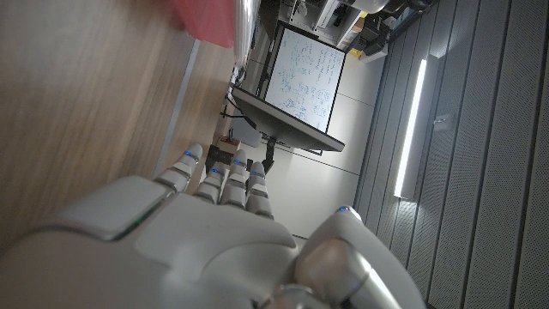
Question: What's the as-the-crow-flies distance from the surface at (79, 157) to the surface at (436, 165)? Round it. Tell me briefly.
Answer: The distance is about 7 feet.

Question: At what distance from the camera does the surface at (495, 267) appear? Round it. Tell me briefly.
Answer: The surface at (495, 267) sits about 3 feet away.

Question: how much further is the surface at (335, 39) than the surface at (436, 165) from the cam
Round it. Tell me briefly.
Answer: The surface at (335, 39) is farther by 3 feet.

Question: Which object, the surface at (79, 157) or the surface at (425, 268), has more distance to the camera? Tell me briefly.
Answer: The surface at (425, 268) is deeper.

